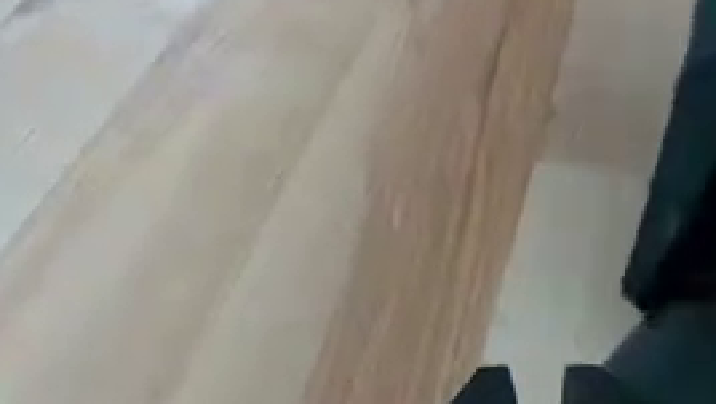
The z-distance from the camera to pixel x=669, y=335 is 12 centimetres.
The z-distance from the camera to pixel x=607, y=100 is 18 centimetres.
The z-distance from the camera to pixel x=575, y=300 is 15 centimetres.
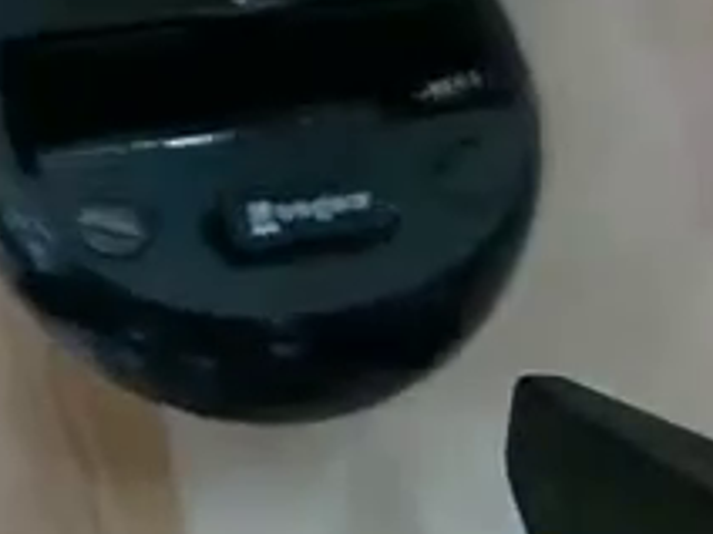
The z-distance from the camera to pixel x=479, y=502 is 14 centimetres.
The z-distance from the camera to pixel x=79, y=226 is 10 centimetres.
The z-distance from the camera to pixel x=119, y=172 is 10 centimetres.
